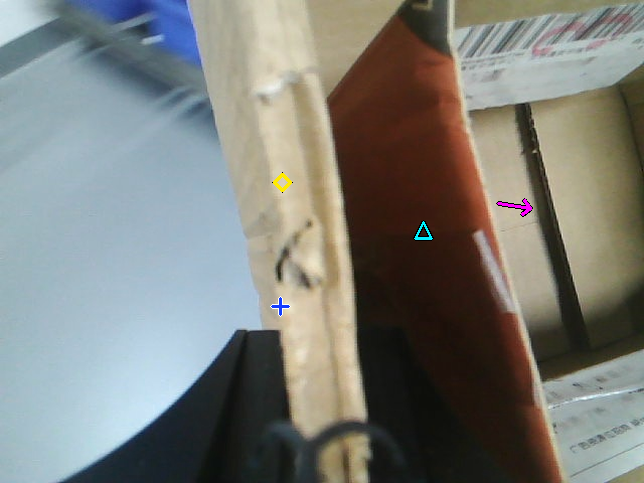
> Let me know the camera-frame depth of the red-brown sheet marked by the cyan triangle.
around 0.126 metres
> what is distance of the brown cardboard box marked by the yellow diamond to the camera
around 0.069 metres
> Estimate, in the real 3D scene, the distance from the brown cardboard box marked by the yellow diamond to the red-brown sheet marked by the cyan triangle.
around 0.066 metres
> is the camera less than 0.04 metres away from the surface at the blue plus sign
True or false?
false
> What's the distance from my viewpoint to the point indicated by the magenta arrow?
around 0.273 metres
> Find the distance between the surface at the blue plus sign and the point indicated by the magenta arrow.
around 0.238 metres
